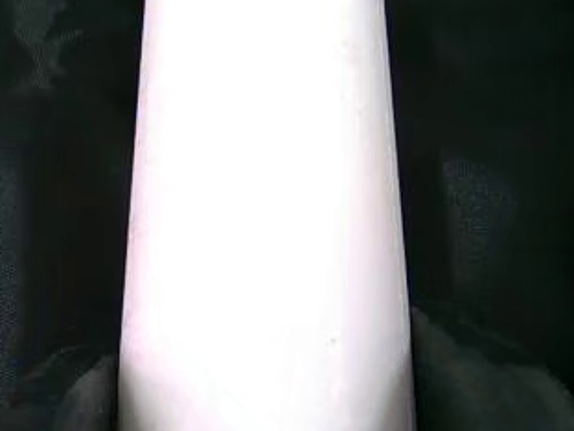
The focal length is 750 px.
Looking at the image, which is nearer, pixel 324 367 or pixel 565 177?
pixel 324 367

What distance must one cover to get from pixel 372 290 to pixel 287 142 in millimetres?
21

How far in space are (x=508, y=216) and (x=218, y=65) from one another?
51 millimetres

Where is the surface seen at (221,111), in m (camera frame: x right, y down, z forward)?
(-0.008, -0.013, 0.094)

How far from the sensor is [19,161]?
11.9 centimetres

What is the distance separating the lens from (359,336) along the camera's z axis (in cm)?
8.3

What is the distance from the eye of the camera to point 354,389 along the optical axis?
80 millimetres

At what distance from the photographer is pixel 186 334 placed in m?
0.082

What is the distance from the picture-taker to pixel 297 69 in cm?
9.7

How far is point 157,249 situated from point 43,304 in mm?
31

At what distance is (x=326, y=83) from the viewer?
98 millimetres

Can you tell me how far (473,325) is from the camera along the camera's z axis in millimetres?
90

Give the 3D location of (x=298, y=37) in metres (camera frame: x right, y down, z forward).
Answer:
(0.001, -0.023, 0.099)

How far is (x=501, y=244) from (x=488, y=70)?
0.031 meters

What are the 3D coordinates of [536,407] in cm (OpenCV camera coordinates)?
(2.3, 1.8, 7.0)

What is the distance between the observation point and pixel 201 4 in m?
0.102

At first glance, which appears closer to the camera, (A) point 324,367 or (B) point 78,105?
(A) point 324,367

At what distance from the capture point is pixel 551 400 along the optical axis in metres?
0.072

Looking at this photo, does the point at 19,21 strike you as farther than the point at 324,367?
Yes

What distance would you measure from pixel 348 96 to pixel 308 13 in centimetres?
1.3

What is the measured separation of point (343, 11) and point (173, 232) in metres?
0.039
